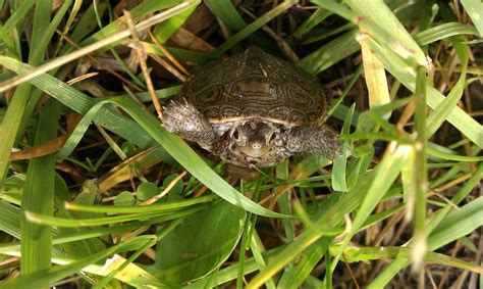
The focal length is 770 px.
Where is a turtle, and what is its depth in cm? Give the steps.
Position in the image: (253, 111)
Edges: (163, 107), (336, 134)
Size in the image = √((336 − 163)² + (134 − 107)²) = 175 px
True size ≈ 3.3 cm
Depth = focal length × true size / size in the image = 770 × 3.3 / 175 = 14.5 cm
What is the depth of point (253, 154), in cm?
14.3
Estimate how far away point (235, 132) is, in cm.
14.6
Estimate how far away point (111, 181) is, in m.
0.15
